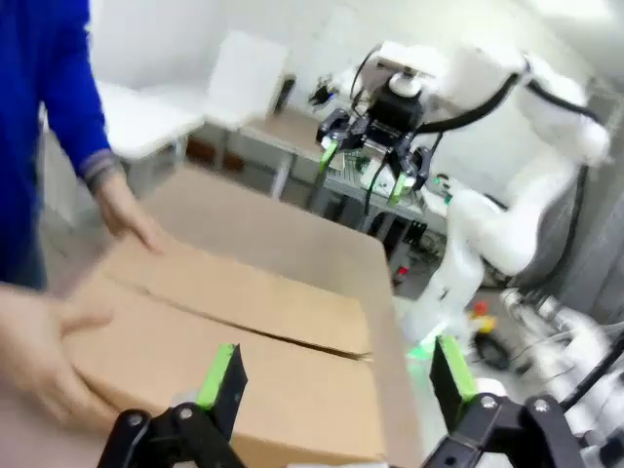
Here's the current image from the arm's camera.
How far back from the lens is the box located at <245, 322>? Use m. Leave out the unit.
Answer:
0.389
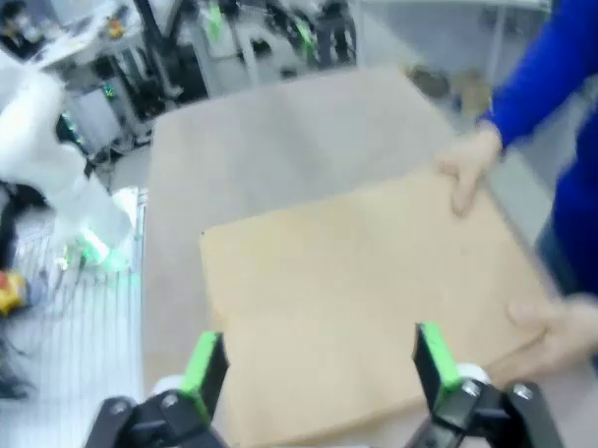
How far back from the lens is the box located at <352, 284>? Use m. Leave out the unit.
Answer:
0.352
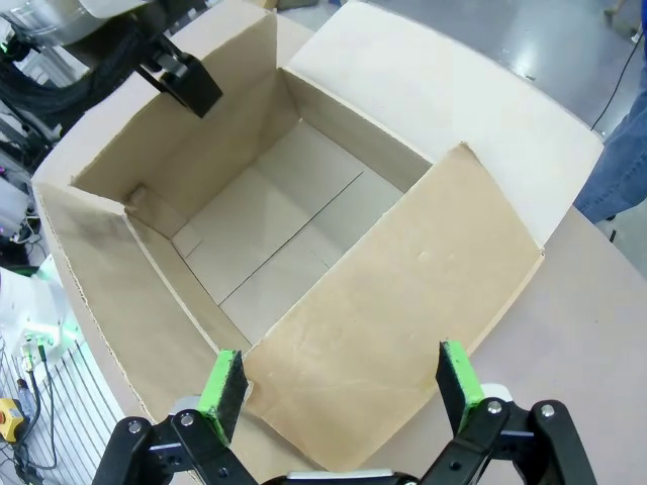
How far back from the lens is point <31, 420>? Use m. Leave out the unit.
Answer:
0.553
